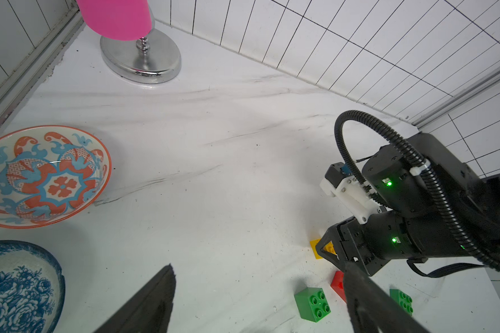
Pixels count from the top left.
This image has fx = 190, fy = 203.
Q1. Relative position in the image: is the blue-and-white dish @ [32, 273] right or left of the green cube @ [308, 313]?
A1. Left.

Q2. Say right or left: which way should the red-and-blue patterned bowl @ [41, 172] move to be centred horizontally in this photo?
A2. Right.

Q3. The direction from the red-and-blue patterned bowl @ [41, 172] to the blue-and-white dish @ [32, 273] in the image: down or up?
A3. Down.

